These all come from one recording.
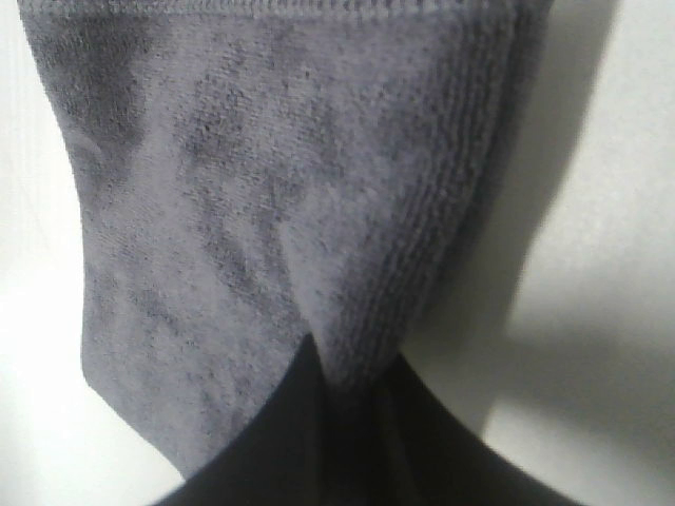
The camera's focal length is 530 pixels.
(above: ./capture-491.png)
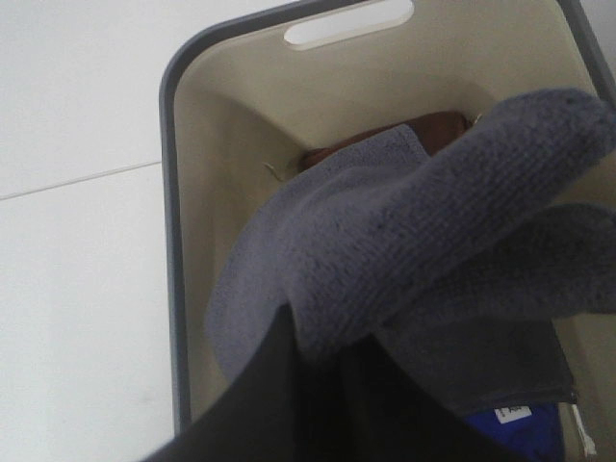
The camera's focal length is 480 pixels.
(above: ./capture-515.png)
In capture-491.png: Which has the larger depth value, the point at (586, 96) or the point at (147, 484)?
the point at (147, 484)
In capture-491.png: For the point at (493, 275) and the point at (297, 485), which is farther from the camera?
the point at (493, 275)
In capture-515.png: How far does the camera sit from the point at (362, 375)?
approx. 83 mm
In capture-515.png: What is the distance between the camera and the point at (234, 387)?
approx. 81 mm
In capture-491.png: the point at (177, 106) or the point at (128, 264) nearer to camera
the point at (177, 106)
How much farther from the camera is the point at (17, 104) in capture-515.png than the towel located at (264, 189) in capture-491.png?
480 mm
